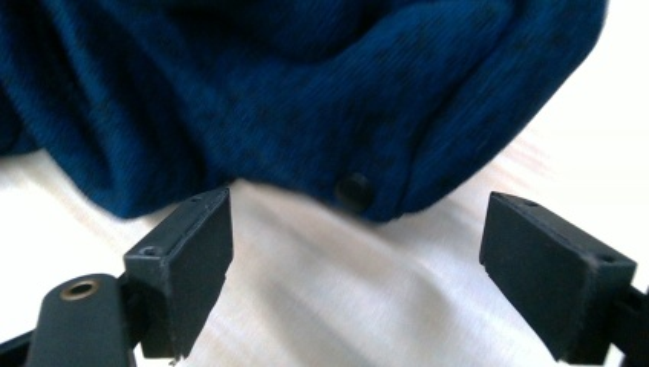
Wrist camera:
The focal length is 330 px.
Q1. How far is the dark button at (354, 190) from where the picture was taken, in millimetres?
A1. It's about 102mm away.

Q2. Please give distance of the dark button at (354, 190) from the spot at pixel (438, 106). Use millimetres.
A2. 34mm

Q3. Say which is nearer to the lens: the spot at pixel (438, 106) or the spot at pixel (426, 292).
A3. The spot at pixel (438, 106), I think.

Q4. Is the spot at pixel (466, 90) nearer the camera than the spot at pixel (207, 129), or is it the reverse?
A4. Going with the spot at pixel (466, 90).

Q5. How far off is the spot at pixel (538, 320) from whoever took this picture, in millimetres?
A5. Estimated at 74mm.

